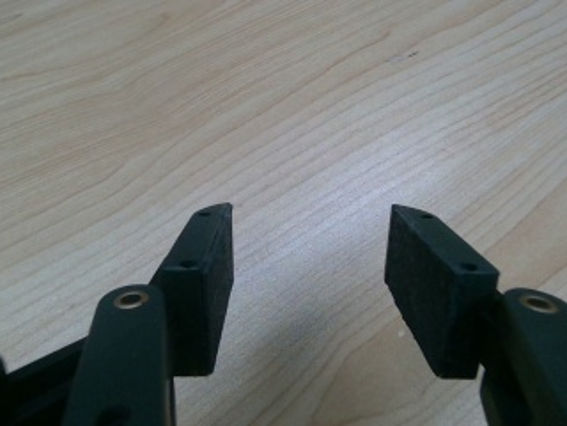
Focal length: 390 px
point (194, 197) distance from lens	16.2 cm.
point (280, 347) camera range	13.0 cm.
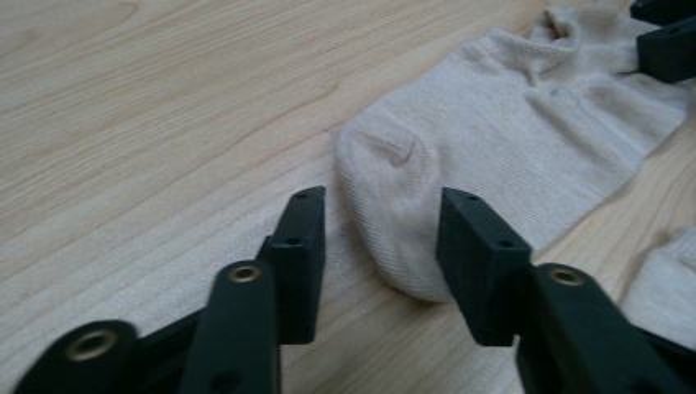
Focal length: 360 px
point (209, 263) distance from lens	10.8 cm.
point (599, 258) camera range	11.6 cm.
